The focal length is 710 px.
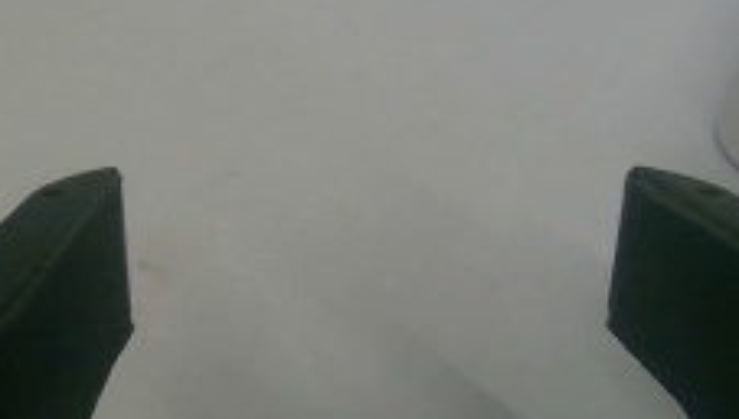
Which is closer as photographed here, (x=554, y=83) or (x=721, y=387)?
(x=721, y=387)

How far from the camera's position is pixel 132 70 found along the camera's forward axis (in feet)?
0.625

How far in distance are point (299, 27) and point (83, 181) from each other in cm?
12.2

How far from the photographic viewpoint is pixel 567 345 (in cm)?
13.3

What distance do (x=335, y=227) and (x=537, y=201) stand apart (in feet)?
0.142

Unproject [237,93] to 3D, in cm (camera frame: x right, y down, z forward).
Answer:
(-3.5, -3.0, 18.2)

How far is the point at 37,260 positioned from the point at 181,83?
12.3 centimetres

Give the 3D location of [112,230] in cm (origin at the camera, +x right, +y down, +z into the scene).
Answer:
(-3.3, 0.3, 8.8)

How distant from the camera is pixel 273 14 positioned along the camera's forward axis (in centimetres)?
20.4

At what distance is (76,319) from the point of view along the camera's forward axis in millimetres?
77

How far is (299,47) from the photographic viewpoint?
0.194 metres

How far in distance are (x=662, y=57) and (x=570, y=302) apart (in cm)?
8.0

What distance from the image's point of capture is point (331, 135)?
17.1 cm

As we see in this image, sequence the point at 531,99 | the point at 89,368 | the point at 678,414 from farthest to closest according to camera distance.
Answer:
the point at 531,99, the point at 678,414, the point at 89,368

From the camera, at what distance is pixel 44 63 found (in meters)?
0.195

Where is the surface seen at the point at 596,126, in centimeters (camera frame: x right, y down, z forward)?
(5.2, -2.0, 16.9)

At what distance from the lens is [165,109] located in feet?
0.587

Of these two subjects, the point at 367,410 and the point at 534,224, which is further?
the point at 534,224

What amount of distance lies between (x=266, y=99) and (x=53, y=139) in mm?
55

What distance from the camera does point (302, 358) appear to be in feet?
0.435

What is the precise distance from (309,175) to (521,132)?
50 mm

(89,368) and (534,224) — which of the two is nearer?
(89,368)

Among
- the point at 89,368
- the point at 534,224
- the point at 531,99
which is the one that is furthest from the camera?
the point at 531,99
